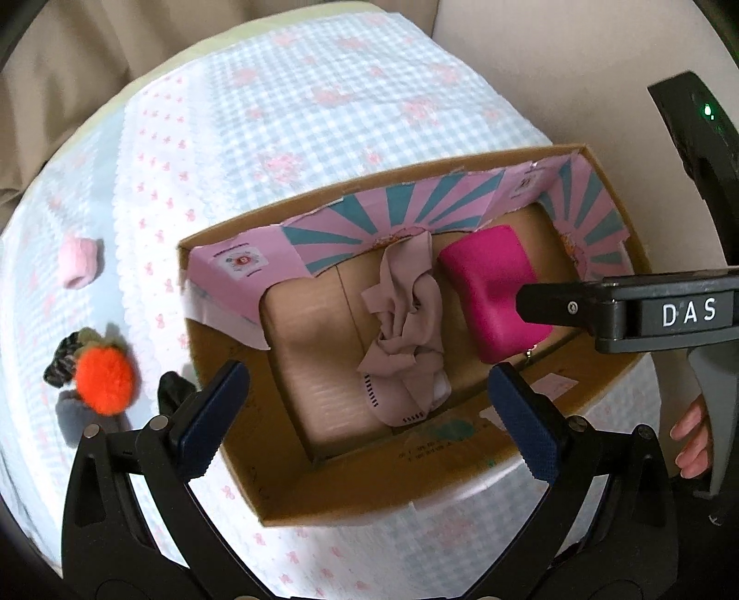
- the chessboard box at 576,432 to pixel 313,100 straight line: not visible
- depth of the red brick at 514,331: red brick not visible
- spatial distance the checked tablecloth at 287,115 to pixel 345,500: 36.1 cm
